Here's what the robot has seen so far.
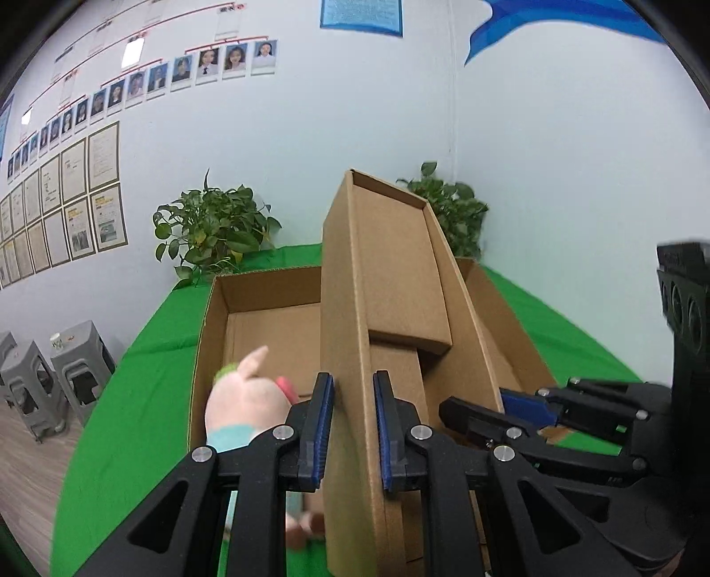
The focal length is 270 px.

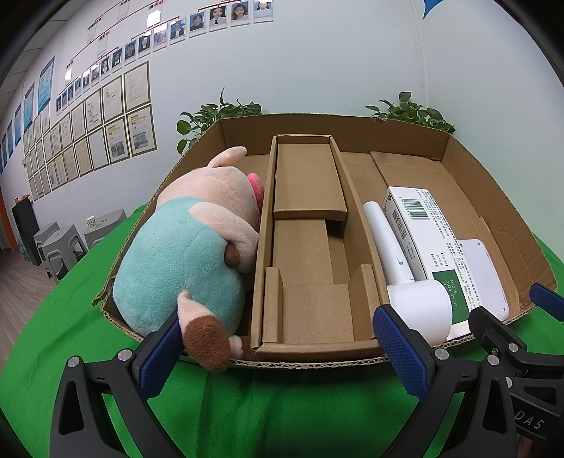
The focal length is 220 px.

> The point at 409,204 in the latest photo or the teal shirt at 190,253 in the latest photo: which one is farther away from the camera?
Of the point at 409,204 in the latest photo and the teal shirt at 190,253 in the latest photo, the one with the larger depth is the point at 409,204 in the latest photo.
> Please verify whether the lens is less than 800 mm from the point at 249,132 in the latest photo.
yes
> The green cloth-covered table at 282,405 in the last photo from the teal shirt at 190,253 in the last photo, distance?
Measured in 3D, the distance from the green cloth-covered table at 282,405 in the last photo to the teal shirt at 190,253 in the last photo is 120 mm.
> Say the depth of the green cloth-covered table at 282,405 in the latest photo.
The estimated depth of the green cloth-covered table at 282,405 in the latest photo from the camera is 121 mm.
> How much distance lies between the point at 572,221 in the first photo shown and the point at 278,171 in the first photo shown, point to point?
The distance from the point at 572,221 in the first photo shown to the point at 278,171 in the first photo shown is 1198 mm.
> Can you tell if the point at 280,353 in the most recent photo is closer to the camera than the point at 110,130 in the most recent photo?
yes
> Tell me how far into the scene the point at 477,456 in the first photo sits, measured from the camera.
As far as I can tell, the point at 477,456 in the first photo is 67 mm from the camera.
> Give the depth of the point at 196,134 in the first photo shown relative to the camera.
Along the camera's viewing axis, the point at 196,134 in the first photo shown is 906 mm out.
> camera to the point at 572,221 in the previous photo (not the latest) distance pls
Seen from the camera, the point at 572,221 in the previous photo (not the latest) lies at a depth of 676 mm.
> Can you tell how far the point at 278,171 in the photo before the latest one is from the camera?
The image puts the point at 278,171 in the photo before the latest one at a depth of 1092 mm.
